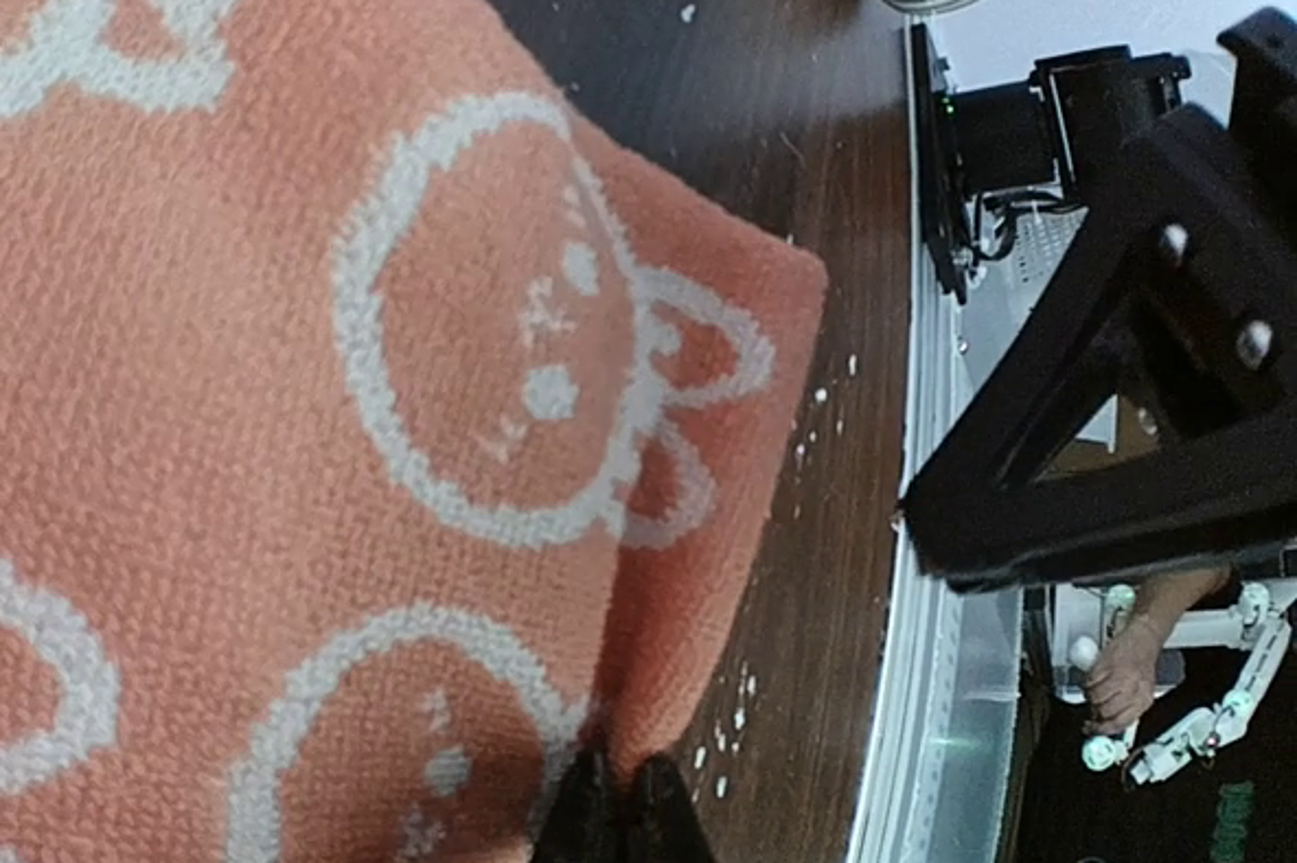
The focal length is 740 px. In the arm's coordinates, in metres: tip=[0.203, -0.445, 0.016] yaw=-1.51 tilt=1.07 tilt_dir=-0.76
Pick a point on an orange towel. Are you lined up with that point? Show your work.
Orange towel: at (345, 406)
Going straight down, the gripper lands at: (622, 787)
Error right in the image: about -0.048 m
Error up in the image: about 0.045 m
Image right, in the arm's axes = (cos(yaw), sin(yaw)) = (cos(-1.51), sin(-1.51)) = (0.061, -0.998)
Image up, in the arm's axes = (-sin(yaw), cos(yaw)) = (0.998, 0.061)
Move = error right * image right + error up * image up = -0.048 * (0.061, -0.998) + 0.045 * (0.998, 0.061) = (0.042, 0.051) m
Target = tip + move = (0.203, -0.445) + (0.042, 0.051) = (0.245, -0.394) m
Length of the move = sqrt(0.042^2 + 0.051^2) = 0.066 m
Lined up (within 0.02 m)? 0.066 >= 0.02, so no
